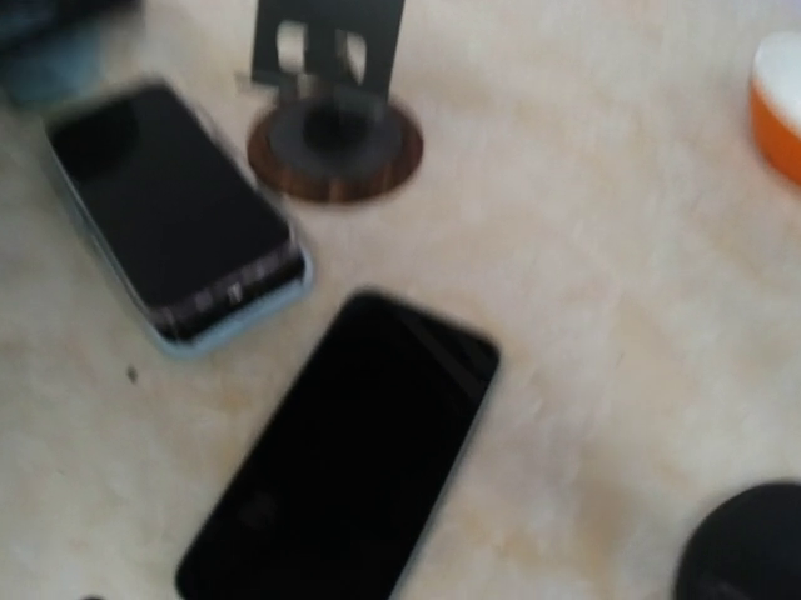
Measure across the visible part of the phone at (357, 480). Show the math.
Real size ≈ 6.8 cm
Opposite edges: (265, 431), (427, 518)
Apparent size = √((427 - 265)² + (518 - 431)²) = 184 px
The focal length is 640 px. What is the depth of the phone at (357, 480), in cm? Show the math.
Depth = focal length · real size / apparent size = 640 · 6.8 / 184 = 23.7 cm
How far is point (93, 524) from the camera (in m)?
0.216
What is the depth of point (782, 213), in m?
0.334
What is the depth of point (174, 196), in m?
0.282
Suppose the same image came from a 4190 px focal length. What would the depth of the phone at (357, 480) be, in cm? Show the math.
Depth = focal length · real size / apparent size = 4190 · 6.8 / 184 = 154.8 cm
